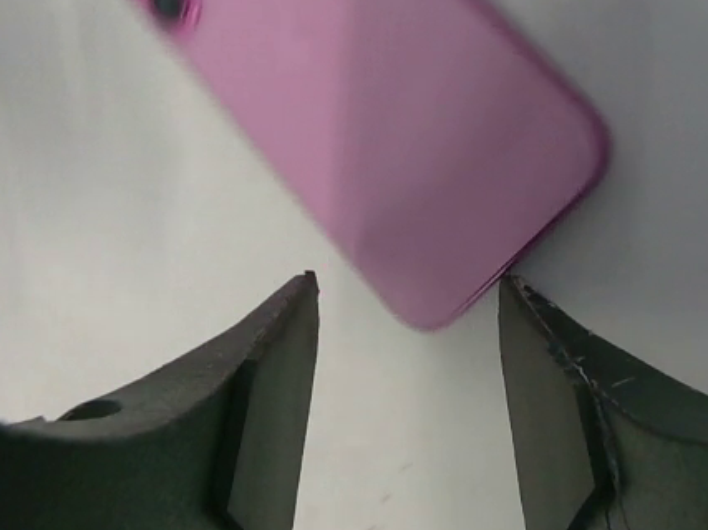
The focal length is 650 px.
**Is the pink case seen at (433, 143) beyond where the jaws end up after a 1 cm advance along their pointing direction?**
yes

